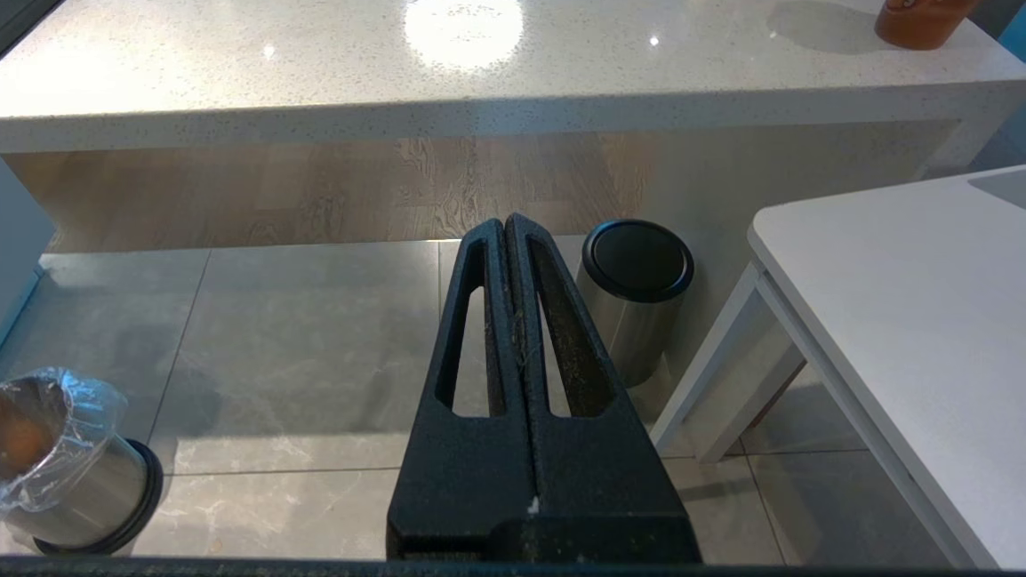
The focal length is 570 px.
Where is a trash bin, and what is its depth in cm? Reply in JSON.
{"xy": [24, 424], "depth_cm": 93.8}
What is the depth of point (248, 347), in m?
1.255
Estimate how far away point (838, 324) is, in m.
0.449
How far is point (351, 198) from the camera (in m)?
1.537
